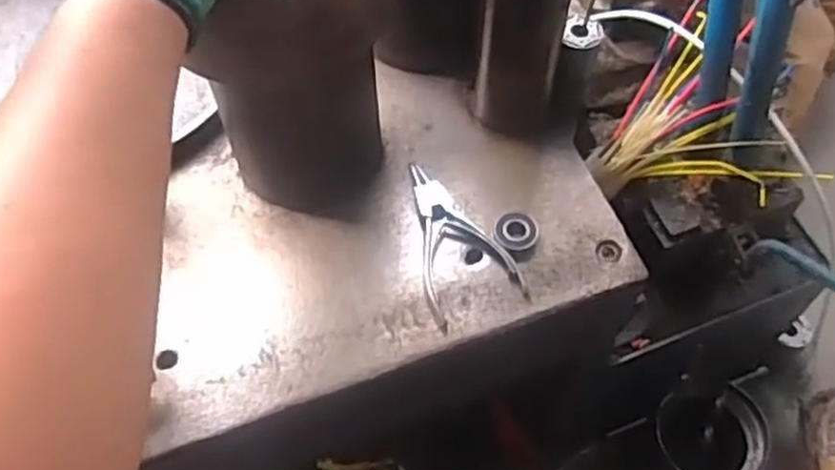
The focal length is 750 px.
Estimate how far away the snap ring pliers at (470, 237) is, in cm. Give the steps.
Edge pixels: (409, 164), (527, 299)
True size parallel to the image plane ≈ 13.4 cm
Apparent size = √((527 − 409)² + (299 − 164)²) = 179 px
Depth = focal length × true size ÷ apparent size = 750 × 13.4 ÷ 179 = 56.1 cm
